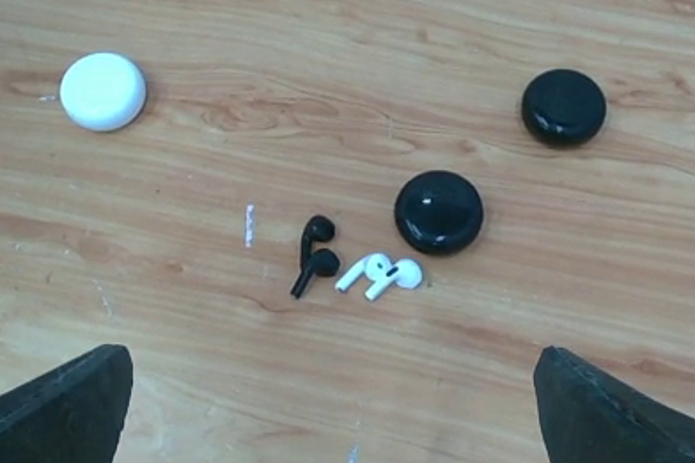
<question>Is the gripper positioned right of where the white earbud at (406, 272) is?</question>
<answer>no</answer>
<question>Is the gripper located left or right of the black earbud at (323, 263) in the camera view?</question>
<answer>right</answer>
